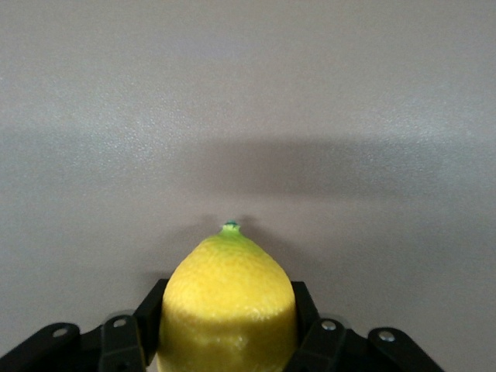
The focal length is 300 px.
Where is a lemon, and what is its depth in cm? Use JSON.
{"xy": [228, 321], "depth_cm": 11.0}
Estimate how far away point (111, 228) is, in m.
0.159
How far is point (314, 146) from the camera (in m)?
0.157
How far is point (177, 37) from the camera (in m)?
0.148
